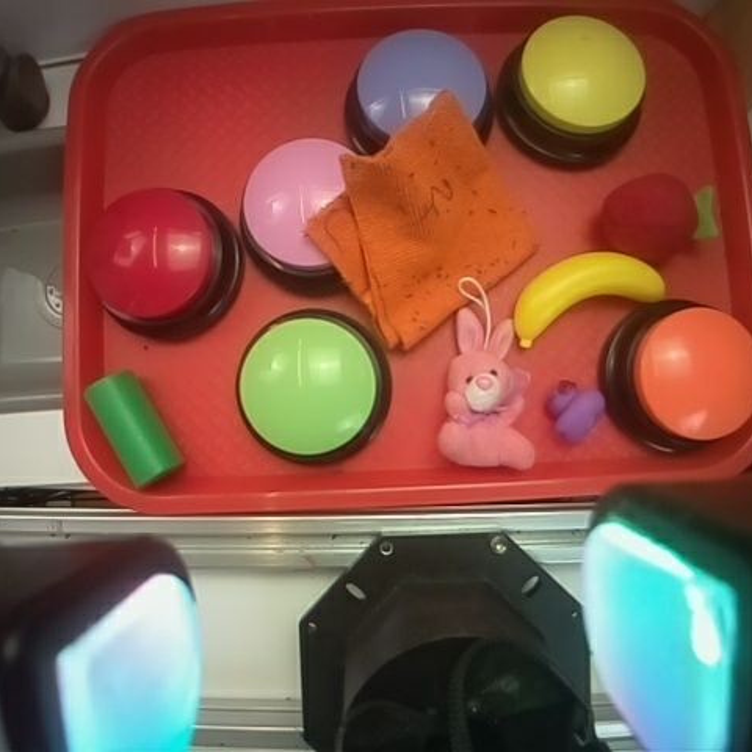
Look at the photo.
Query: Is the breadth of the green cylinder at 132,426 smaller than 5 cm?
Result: yes
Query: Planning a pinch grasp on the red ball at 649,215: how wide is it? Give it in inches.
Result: 2.1 in
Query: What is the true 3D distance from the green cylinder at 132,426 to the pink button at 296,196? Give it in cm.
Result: 15.1 cm
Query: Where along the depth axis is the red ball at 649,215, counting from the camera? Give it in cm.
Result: 27.3 cm
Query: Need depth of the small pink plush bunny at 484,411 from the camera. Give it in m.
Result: 0.273 m
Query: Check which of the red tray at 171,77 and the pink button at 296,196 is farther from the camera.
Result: the red tray
